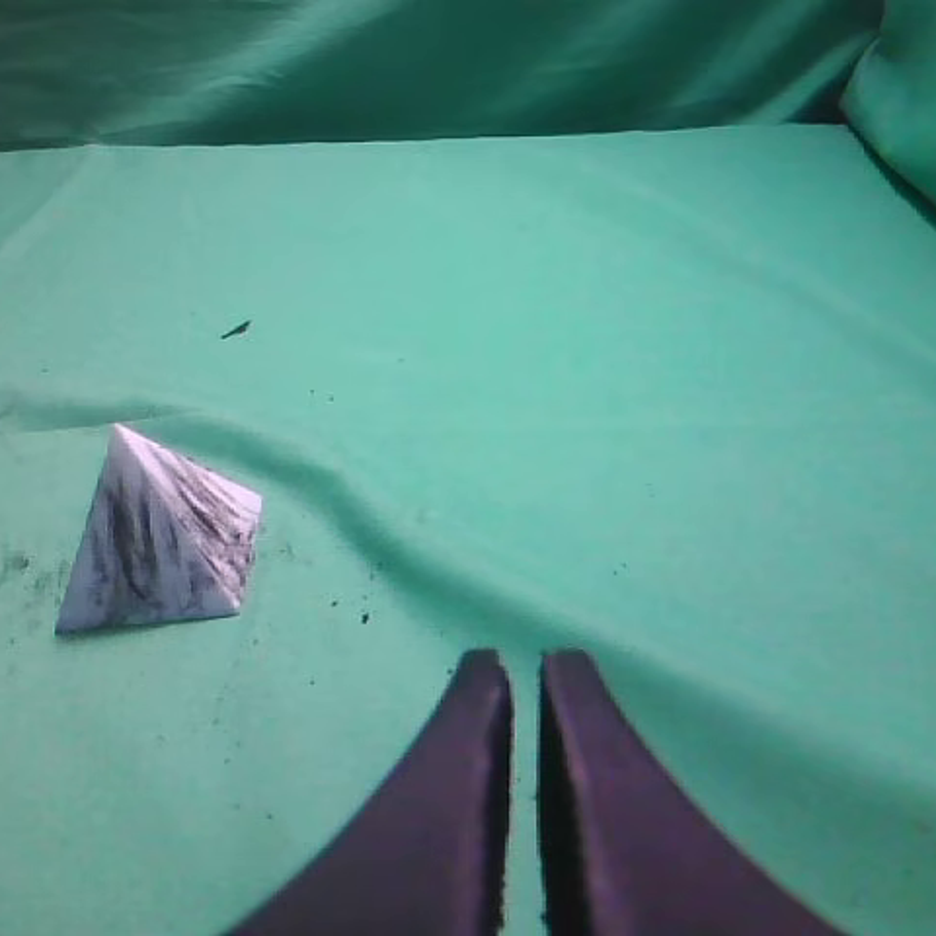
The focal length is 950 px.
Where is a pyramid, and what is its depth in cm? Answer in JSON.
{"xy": [166, 554], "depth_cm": 30.8}
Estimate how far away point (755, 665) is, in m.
0.282
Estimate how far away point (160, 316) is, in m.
0.473
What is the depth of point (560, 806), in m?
0.090
